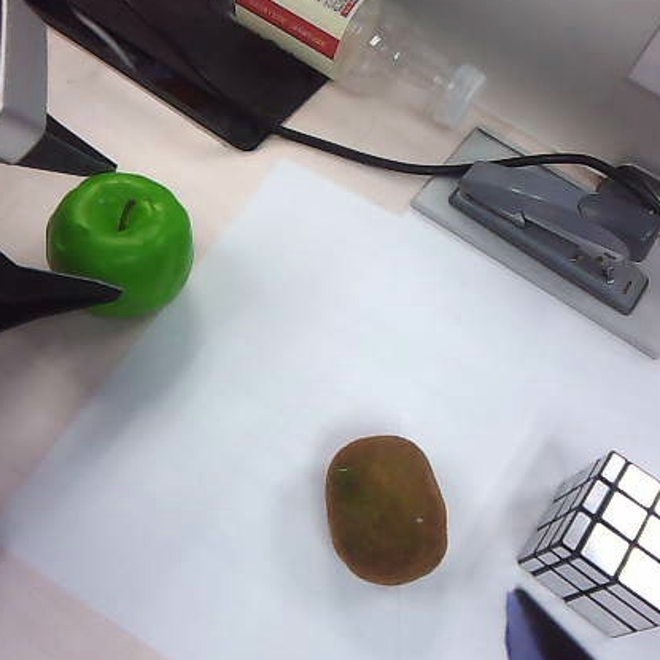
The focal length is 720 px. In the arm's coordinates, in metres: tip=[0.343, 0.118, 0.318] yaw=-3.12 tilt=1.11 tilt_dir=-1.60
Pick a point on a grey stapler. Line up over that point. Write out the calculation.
Grey stapler: pixel (554, 234)
Spot straight below the gripper: below the picture
Error right in the picture ≈ 0.196 m
Error up in the picture ≈ 0.278 m
Picture right, in the arm's axes = (cos(yaw), sin(yaw)) = (cos(-3.12), sin(-3.12)) = (-1.000, -0.022)
Picture up, in the arm's axes = (-sin(yaw), cos(yaw)) = (0.022, -1.000)
Move = error right * picture right + error up * picture up = 0.196 * (-1.000, -0.022) + 0.278 * (0.022, -1.000) = (-0.190, -0.282) m
New position = tip + move = (0.343, 0.118) + (-0.190, -0.282) = (0.153, -0.164) m
Distance to move = sqrt((-0.190)^2 + (-0.282)^2) = 0.340 m
Lined up before moving (within 0.02 m)? 0.340 >= 0.02, so no
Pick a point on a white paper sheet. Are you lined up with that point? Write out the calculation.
White paper sheet: pixel (299, 385)
Spot straight below the gripper: below the picture
Error right in the picture ≈ 0.034 m
Error up in the picture ≈ 0.170 m
Picture right, in the arm's axes = (cos(yaw), sin(yaw)) = (cos(-3.12), sin(-3.12)) = (-1.000, -0.022)
Picture up, in the arm's axes = (-sin(yaw), cos(yaw)) = (0.022, -1.000)
Move = error right * picture right + error up * picture up = 0.034 * (-1.000, -0.022) + 0.170 * (0.022, -1.000) = (-0.030, -0.171) m
New position = tip + move = (0.343, 0.118) + (-0.030, -0.171) = (0.313, -0.053) m
Distance to move = sqrt((-0.030)^2 + (-0.171)^2) = 0.174 m
Lined up (within 0.02 m)? 0.174 >= 0.02, so no
